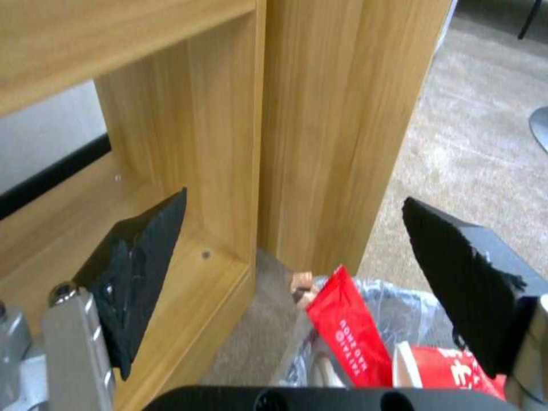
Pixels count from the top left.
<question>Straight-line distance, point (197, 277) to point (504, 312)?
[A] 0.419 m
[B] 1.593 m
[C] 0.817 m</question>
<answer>[A]</answer>
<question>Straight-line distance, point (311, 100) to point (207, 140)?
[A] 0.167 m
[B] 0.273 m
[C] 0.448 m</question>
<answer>[A]</answer>
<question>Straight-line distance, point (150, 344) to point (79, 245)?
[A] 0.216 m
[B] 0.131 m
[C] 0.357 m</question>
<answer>[A]</answer>
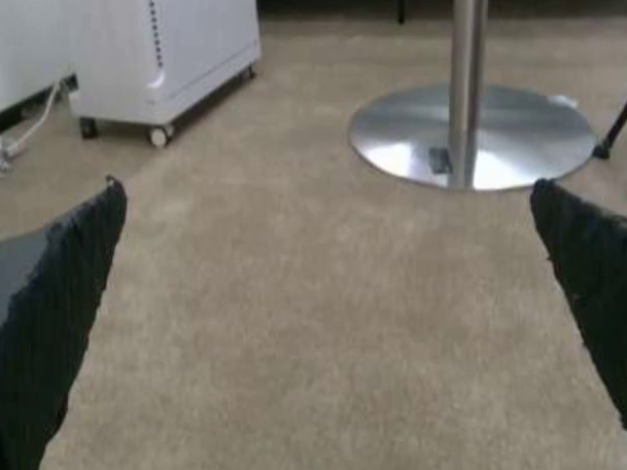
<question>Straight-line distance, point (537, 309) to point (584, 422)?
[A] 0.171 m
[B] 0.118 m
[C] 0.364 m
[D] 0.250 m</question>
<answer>[A]</answer>
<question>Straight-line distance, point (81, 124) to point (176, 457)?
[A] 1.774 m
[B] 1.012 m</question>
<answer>[B]</answer>
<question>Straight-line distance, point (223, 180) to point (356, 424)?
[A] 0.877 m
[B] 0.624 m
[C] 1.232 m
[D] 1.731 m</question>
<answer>[B]</answer>
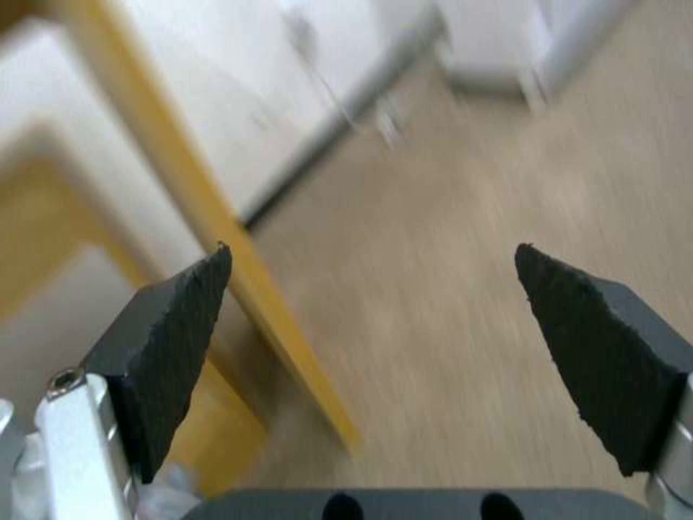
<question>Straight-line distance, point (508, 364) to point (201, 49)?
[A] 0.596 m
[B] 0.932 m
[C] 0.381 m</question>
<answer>[B]</answer>
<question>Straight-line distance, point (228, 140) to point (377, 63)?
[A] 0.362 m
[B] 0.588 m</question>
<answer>[B]</answer>
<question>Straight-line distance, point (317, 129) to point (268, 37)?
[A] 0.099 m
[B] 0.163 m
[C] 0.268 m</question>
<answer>[C]</answer>
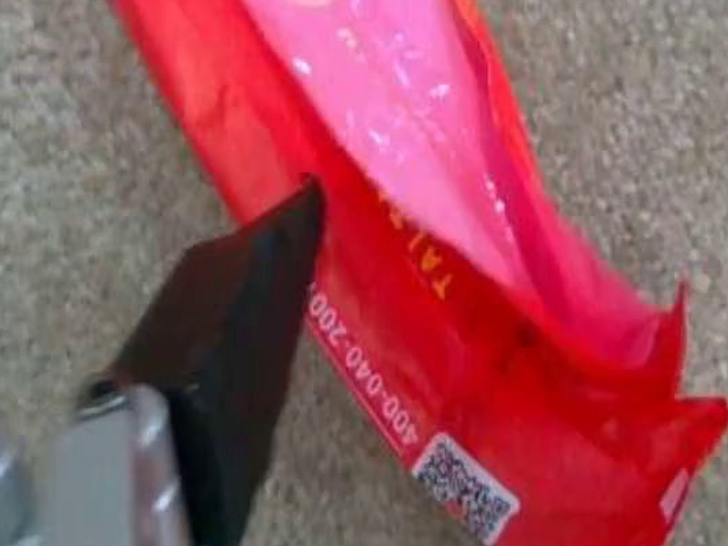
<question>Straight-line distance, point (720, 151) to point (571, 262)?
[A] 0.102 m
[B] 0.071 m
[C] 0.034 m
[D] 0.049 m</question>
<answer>[D]</answer>
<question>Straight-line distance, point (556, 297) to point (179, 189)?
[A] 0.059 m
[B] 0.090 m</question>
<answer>[B]</answer>
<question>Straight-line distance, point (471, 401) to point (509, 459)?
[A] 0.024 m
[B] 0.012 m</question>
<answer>[B]</answer>
